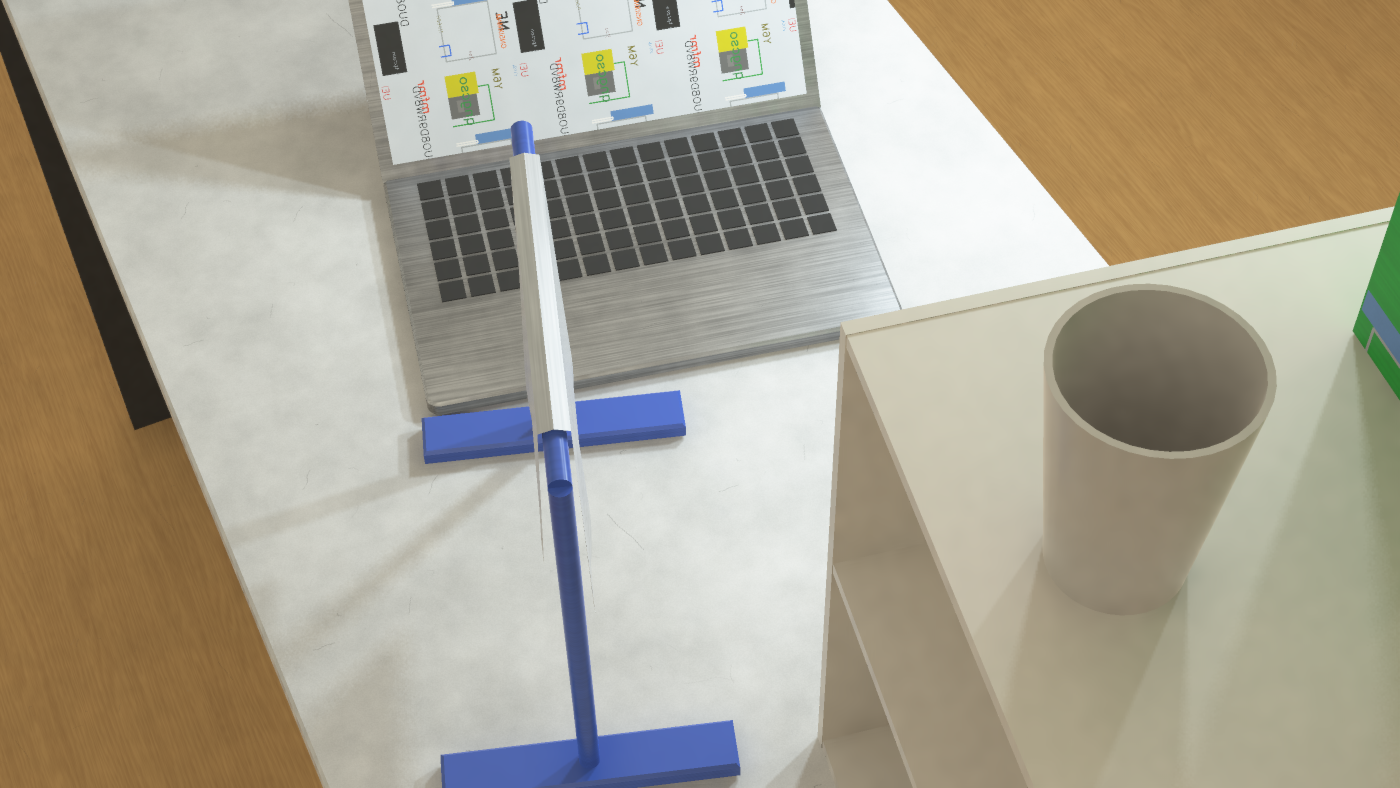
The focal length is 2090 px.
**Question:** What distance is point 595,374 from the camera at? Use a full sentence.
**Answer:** The distance from the camera to point 595,374 is 4.3 ft.

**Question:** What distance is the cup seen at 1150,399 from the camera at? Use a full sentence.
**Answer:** The distance from the camera to the cup seen at 1150,399 is 2.6 ft.

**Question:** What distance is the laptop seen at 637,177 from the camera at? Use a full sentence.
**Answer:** The distance from the camera to the laptop seen at 637,177 is 4.6 ft.

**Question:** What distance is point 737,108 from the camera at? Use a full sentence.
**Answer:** The distance from the camera to point 737,108 is 4.7 ft.

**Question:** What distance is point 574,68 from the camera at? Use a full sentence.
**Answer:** The distance from the camera to point 574,68 is 4.7 ft.

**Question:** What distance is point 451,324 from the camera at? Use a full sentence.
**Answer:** The distance from the camera to point 451,324 is 4.4 ft.

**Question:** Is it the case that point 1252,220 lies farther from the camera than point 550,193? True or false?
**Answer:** true

